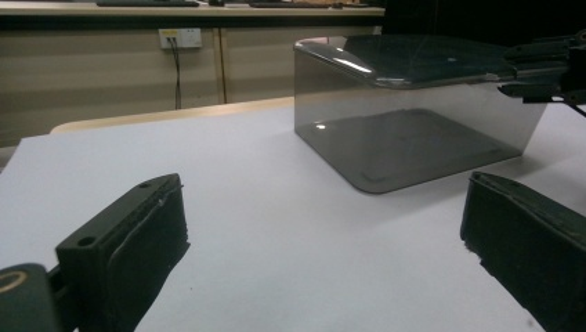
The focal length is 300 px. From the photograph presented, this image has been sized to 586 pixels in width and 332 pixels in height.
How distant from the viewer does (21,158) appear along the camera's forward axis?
29.5 centimetres

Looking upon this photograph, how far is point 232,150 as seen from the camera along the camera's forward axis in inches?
12.73

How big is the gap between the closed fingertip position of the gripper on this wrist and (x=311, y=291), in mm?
92

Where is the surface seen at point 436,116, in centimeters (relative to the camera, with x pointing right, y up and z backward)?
(11.5, 4.0, -24.1)

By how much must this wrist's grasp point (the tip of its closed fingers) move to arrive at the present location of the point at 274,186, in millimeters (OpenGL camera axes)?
(-27, -10, -155)

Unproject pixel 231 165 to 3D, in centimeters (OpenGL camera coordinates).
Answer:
(-6.1, 0.1, -29.7)

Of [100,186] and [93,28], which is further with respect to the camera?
[93,28]

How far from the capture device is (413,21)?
4.476 feet

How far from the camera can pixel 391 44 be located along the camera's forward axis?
0.310 m

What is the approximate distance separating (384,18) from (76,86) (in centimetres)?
133.4

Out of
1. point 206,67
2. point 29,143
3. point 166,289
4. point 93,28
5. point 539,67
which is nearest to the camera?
point 166,289

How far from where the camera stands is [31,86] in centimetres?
115.0

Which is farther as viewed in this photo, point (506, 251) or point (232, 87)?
point (232, 87)

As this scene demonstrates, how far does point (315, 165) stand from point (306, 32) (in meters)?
1.418

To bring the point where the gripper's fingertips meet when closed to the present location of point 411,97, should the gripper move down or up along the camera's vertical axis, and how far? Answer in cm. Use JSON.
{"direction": "up", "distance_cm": 5.8}

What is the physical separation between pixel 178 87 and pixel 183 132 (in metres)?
1.145

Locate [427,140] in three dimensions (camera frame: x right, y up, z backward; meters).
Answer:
(0.113, 0.022, -0.251)

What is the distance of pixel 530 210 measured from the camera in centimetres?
7.0

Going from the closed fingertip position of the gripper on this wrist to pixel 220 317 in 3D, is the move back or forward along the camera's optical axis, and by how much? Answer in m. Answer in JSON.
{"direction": "forward", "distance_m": 0.048}

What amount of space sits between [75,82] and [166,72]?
13.80 inches

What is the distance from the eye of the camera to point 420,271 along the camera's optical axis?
0.191 metres

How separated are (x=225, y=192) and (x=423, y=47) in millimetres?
243

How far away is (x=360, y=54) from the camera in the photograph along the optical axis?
0.872 feet

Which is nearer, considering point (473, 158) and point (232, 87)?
point (473, 158)

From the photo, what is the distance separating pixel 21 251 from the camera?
0.643ft

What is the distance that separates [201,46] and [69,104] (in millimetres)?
595

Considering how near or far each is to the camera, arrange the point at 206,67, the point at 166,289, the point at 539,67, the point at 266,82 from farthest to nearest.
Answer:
the point at 266,82, the point at 206,67, the point at 539,67, the point at 166,289
